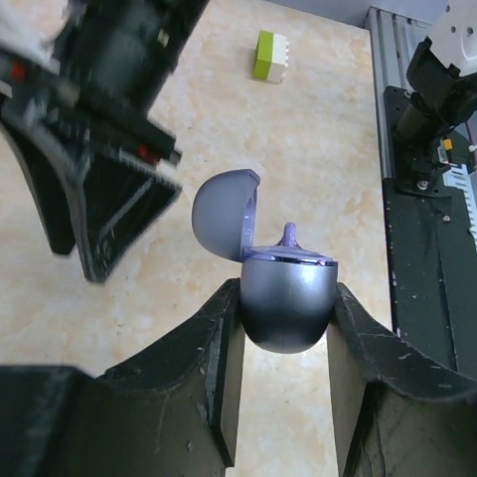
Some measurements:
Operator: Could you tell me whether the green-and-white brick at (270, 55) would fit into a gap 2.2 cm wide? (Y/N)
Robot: N.
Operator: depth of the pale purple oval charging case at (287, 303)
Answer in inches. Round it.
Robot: Around 4 in.
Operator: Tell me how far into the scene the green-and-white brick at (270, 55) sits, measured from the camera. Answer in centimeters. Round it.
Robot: Around 57 cm.
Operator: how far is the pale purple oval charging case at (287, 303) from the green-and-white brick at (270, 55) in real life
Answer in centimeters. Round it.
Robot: Around 53 cm.
